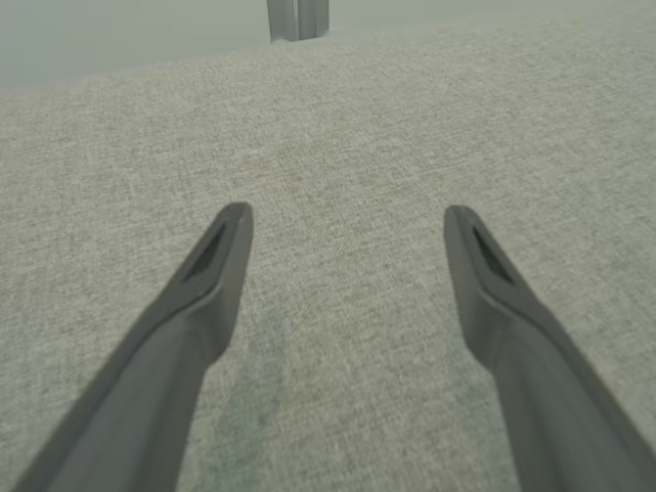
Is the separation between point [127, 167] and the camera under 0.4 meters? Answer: Yes
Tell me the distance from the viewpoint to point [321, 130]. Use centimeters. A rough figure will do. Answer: ~19 centimeters
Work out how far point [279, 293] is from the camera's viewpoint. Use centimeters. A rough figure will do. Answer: ~13 centimeters
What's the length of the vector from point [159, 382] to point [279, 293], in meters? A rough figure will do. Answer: ~0.06 meters
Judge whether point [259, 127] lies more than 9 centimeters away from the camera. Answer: Yes
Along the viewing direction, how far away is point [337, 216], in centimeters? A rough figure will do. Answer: ~15 centimeters
